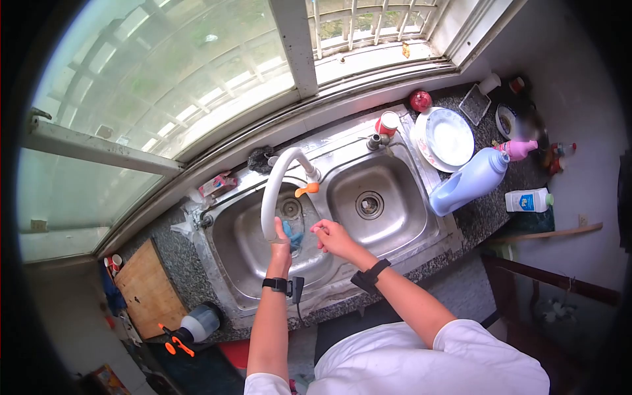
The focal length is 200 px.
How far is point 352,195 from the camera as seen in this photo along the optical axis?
778mm

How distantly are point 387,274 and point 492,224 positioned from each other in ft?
1.767

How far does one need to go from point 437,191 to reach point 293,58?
51.6cm

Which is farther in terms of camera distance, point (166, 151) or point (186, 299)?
point (186, 299)

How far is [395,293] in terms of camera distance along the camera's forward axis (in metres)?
0.372

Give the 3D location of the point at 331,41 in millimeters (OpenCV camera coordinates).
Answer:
(17, -538, 521)

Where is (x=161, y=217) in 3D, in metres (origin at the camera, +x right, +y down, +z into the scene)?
(-0.668, 0.062, 0.618)

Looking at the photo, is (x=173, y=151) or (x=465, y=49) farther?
(x=173, y=151)

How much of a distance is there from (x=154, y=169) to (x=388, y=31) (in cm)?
89.1

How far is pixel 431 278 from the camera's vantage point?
4.342ft

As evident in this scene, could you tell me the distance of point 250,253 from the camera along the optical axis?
78.7 centimetres

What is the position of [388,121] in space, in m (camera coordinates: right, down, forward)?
(0.176, -0.227, 0.519)

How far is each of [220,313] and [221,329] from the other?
8.7cm

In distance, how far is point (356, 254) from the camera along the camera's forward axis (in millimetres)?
444

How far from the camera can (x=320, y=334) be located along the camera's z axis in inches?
24.99

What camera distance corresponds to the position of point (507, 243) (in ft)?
3.328

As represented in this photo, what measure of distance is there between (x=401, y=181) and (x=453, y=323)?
54.2cm

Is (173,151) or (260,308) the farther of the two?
(173,151)

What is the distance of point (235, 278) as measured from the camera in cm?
64.4

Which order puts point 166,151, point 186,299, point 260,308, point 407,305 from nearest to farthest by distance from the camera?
1. point 407,305
2. point 260,308
3. point 166,151
4. point 186,299

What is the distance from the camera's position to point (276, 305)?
1.312ft

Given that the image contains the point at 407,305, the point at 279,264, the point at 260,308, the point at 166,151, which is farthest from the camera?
the point at 166,151

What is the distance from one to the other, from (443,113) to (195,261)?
40.47 inches
